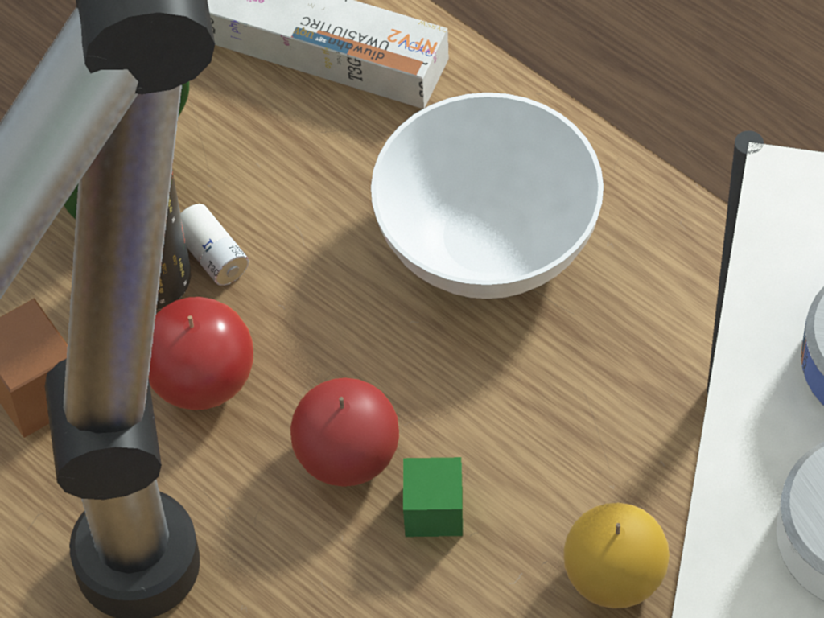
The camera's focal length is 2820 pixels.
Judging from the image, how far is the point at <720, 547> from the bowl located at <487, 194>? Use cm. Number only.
49
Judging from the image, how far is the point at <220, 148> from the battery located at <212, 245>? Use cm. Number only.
10
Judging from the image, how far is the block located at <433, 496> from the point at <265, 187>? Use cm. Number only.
28
